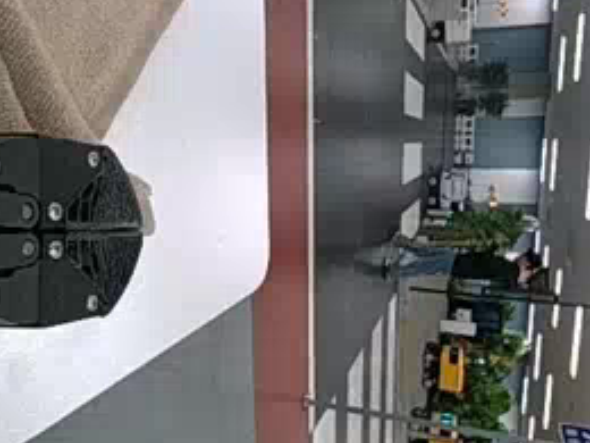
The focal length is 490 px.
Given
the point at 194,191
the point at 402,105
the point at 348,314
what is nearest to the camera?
the point at 194,191

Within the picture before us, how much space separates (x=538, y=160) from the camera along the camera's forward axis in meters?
13.289

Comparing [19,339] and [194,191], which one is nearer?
[19,339]

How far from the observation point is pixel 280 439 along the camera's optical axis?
2.904m

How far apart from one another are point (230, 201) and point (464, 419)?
33.357 feet

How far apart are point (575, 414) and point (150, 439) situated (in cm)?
809.6

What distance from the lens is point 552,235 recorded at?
1119.5 cm

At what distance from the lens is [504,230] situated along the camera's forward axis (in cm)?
872.9

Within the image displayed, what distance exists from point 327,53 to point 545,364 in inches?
378.90

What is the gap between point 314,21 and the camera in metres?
3.075

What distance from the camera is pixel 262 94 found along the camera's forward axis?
518 mm

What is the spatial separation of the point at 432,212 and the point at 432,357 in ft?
8.917

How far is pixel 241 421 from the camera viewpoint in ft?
7.222

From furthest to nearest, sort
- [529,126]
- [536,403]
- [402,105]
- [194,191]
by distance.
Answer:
[529,126]
[536,403]
[402,105]
[194,191]

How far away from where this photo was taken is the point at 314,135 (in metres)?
3.191

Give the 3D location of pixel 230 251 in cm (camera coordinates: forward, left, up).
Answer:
(47.8, 6.2, -2.9)

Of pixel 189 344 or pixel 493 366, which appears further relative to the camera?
pixel 493 366

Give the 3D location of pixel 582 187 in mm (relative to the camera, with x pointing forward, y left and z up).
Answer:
(8242, -4892, 580)

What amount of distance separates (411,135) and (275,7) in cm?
480.2

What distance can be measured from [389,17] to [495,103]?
935.3 cm

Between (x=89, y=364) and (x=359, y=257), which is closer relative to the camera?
(x=89, y=364)

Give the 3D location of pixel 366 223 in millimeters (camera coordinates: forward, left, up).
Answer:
(4667, -679, -22)

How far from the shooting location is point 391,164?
18.906ft
